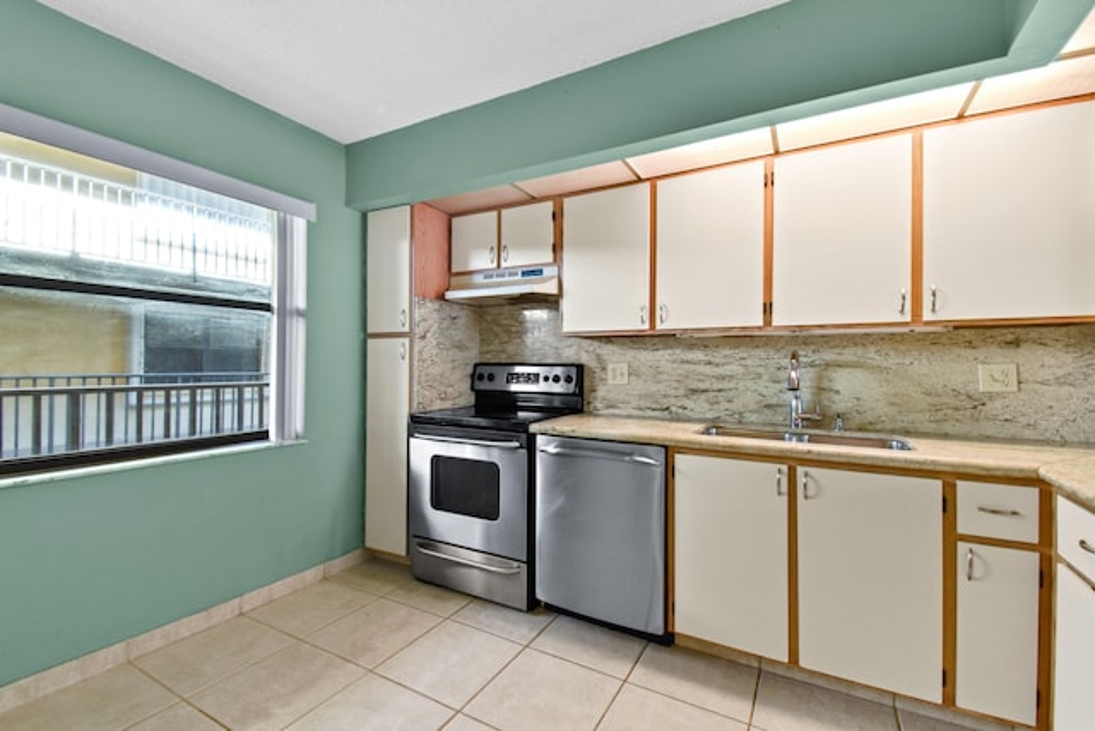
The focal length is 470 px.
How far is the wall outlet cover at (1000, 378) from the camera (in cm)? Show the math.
Opposite edges: (977, 378), (1019, 378)
Real size: about 17.3 cm
Size in the image = 1019 - 977 = 42 px
Distance = focal length * real size / size in the image = 470 * 17.3 / 42 = 193.6 cm
